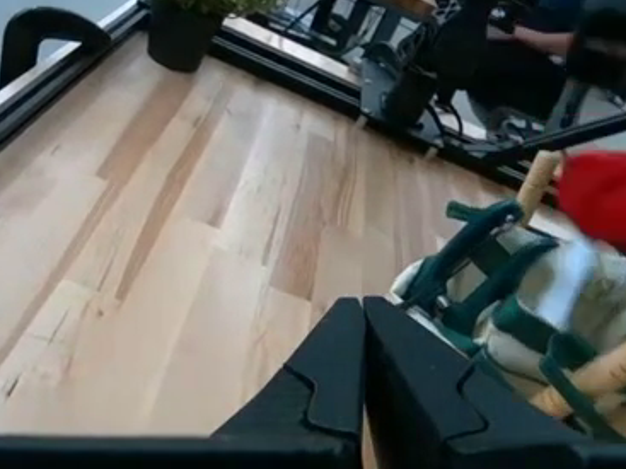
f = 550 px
Q1. For pixel (149, 434) and pixel (556, 142), whose distance to the camera is larger? Reply in plain English.
A1. My answer is pixel (556, 142).

Q2. For pixel (372, 133) and pixel (382, 50), whose distance to the camera is larger? Reply in plain English.
A2. My answer is pixel (382, 50).

Q3. For pixel (514, 127) and pixel (190, 430), whose distance to the camera is larger? Reply in plain English.
A3. My answer is pixel (514, 127).

Q4. please estimate depth for pixel (427, 449)
(Unit: inches) Reply in plain English.
A4. I'd estimate 2.6 in.

Q5. What's the distance between pixel (556, 142) and pixel (514, 127) in inches? Reply in plain English.
A5. Estimated: 5.2 in.

